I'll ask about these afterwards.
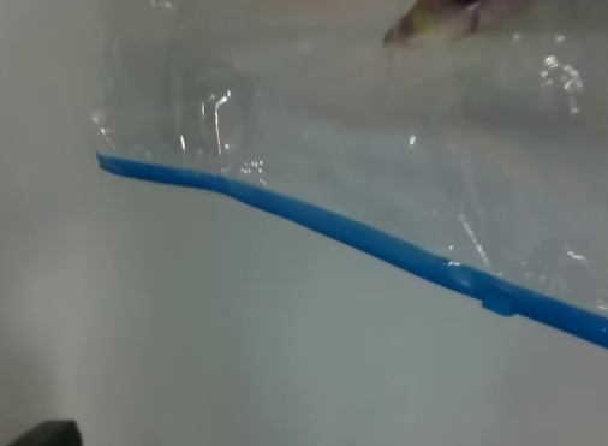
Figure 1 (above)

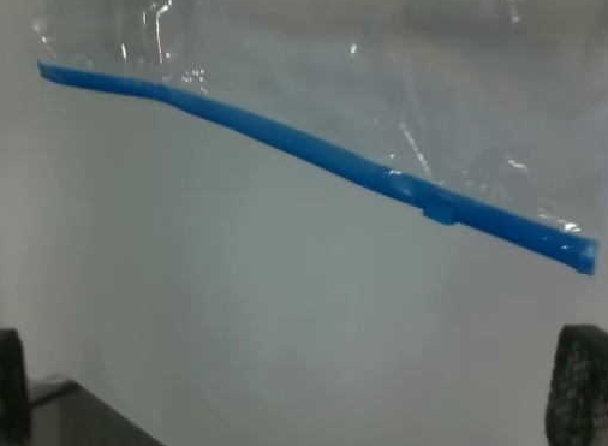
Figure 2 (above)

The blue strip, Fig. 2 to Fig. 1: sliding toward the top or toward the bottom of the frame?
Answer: toward the bottom
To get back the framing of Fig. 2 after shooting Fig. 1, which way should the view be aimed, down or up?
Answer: down
